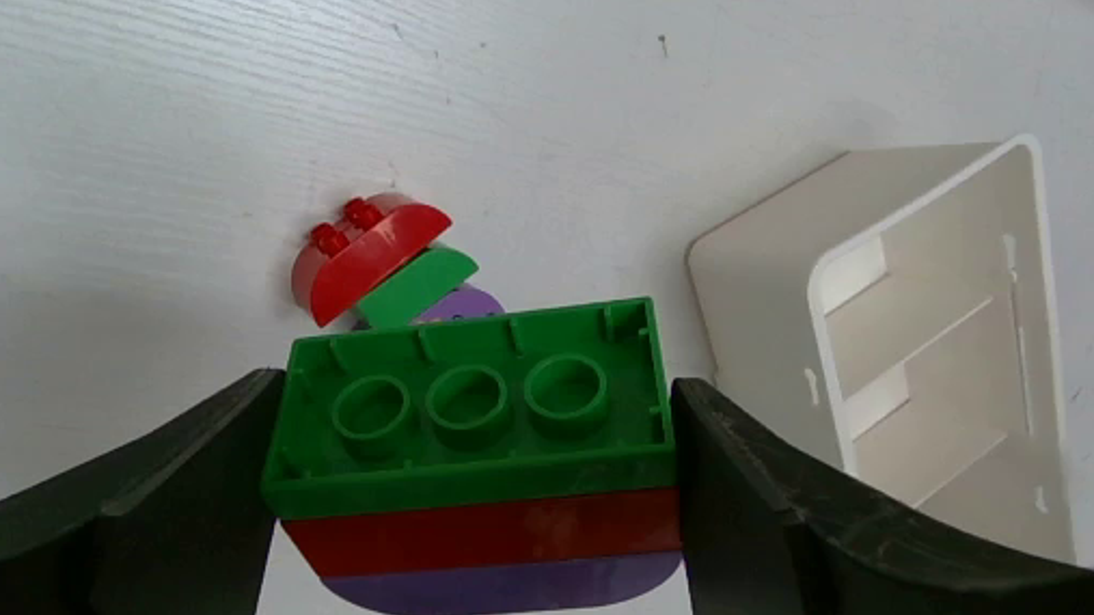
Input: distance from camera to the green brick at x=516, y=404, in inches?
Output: ~5.3 inches.
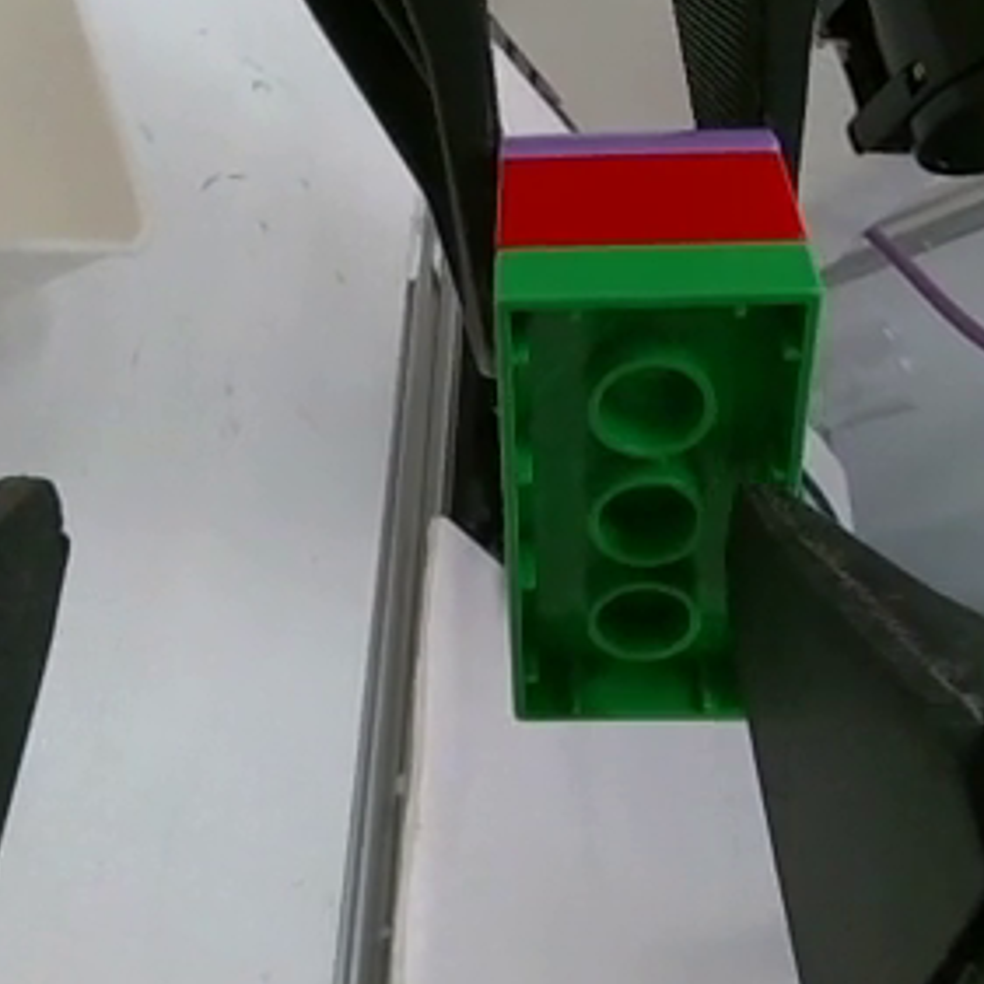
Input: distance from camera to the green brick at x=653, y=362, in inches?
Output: ~5.5 inches.
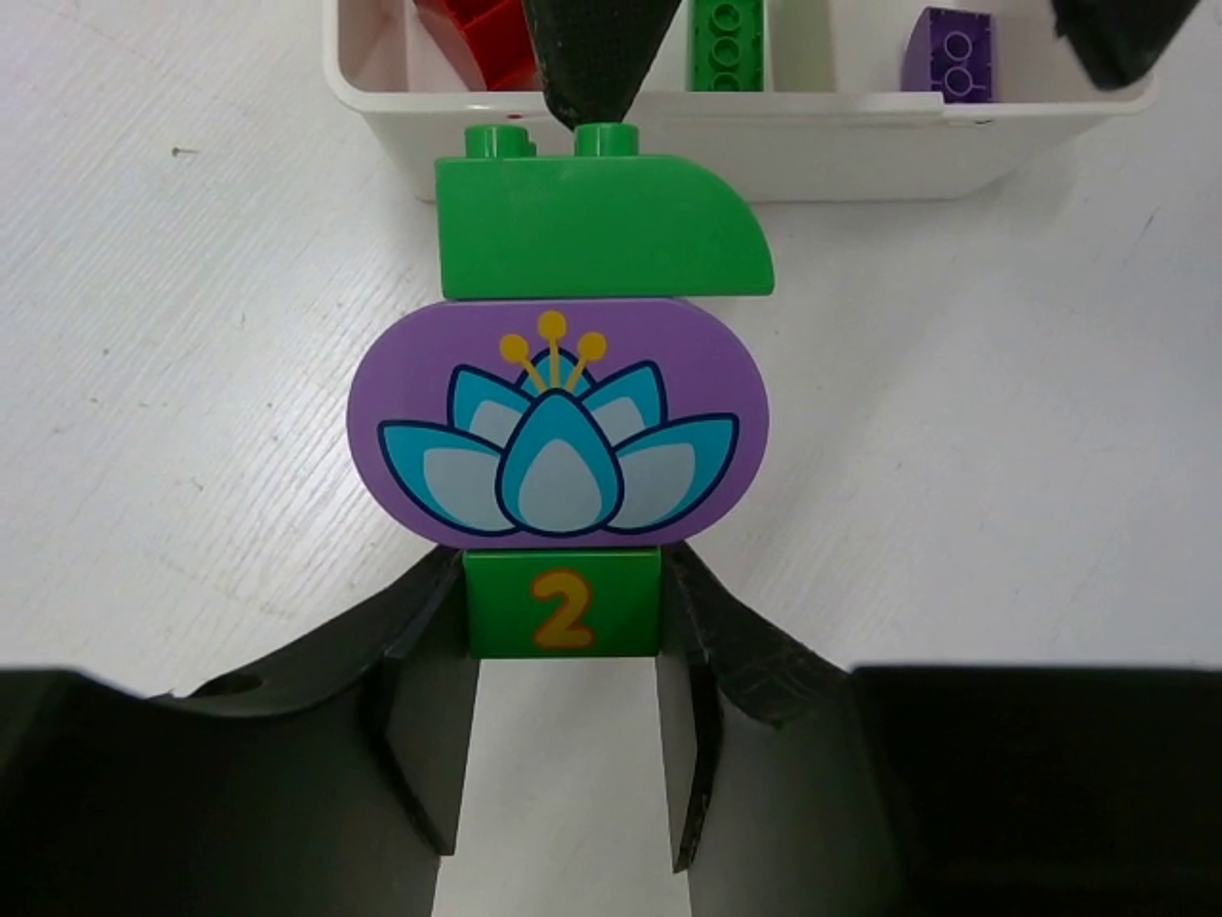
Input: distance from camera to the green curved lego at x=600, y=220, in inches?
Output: ~4.0 inches.
